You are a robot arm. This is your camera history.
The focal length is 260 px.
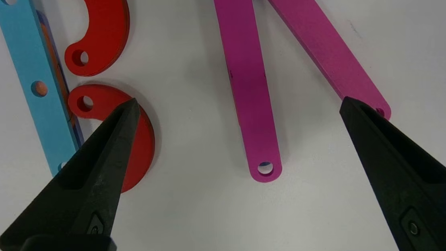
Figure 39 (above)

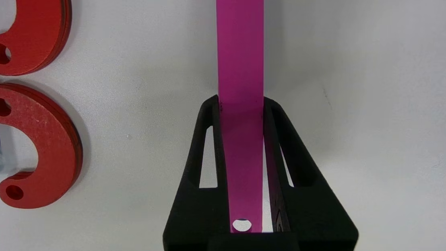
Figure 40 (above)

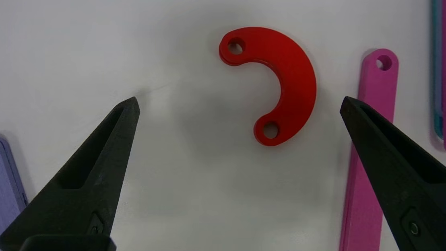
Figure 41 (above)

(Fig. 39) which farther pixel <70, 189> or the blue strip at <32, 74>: the blue strip at <32, 74>
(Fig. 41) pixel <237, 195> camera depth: 5.8 inches
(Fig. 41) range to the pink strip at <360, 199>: 5.6 inches
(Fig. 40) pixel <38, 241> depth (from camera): 6.6 inches
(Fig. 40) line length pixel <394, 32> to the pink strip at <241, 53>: 3.0 inches
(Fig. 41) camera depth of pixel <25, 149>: 5.8 inches
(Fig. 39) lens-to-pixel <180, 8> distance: 5.7 inches
